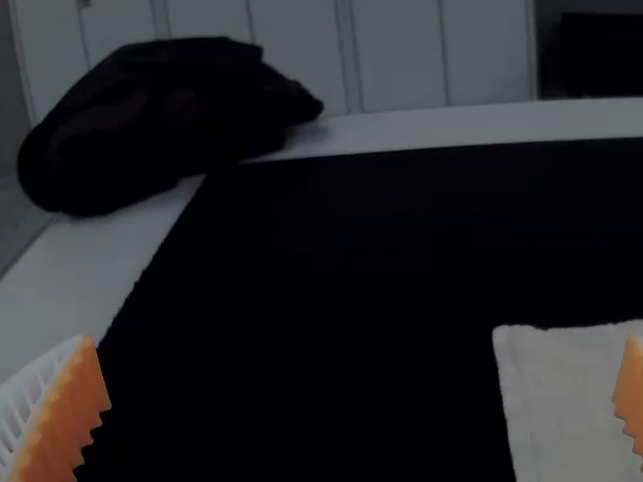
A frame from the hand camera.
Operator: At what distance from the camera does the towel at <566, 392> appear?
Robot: 0.40 m
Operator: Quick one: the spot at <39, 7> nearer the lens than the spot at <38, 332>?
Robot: no
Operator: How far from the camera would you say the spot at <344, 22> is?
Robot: 3.20 m
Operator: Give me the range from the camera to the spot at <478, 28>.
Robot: 3.15 m
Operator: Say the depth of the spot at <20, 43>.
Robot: 3.31 m
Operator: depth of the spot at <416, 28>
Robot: 3.19 m
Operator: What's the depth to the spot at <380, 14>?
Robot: 3.17 m
